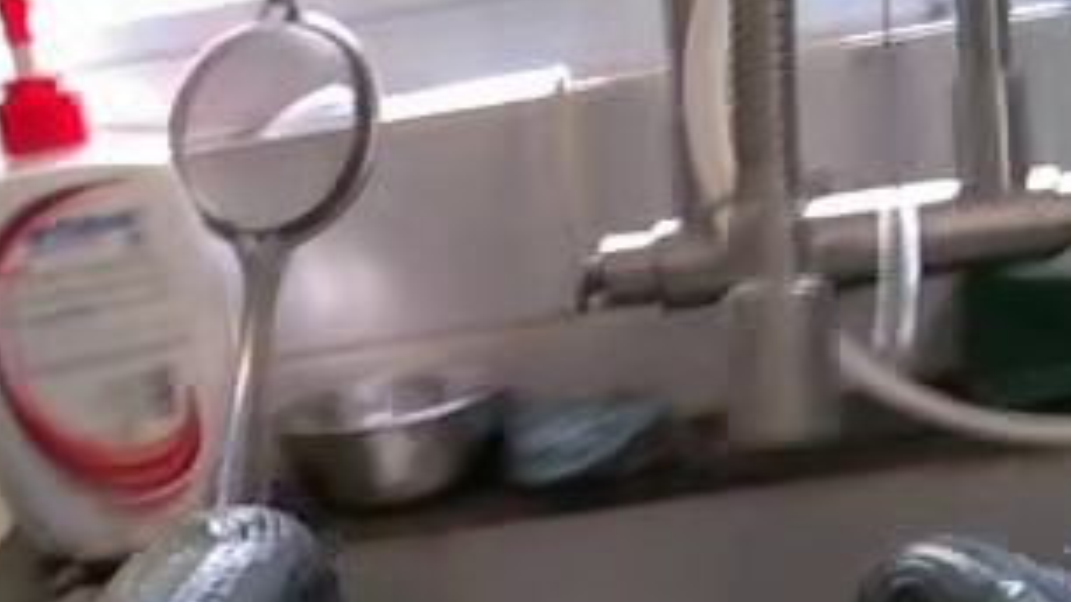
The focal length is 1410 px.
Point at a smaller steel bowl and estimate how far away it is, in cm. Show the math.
Position in the image: (383, 442)
Opposite edges: (285, 441), (491, 441)
Apparent size = 491 - 285 = 206 px
Real size: about 7.1 cm
Distance = focal length * real size / apparent size = 1410 * 7.1 / 206 = 48.6 cm
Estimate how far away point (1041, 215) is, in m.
0.46
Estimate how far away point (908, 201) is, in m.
0.46
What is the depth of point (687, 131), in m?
0.45
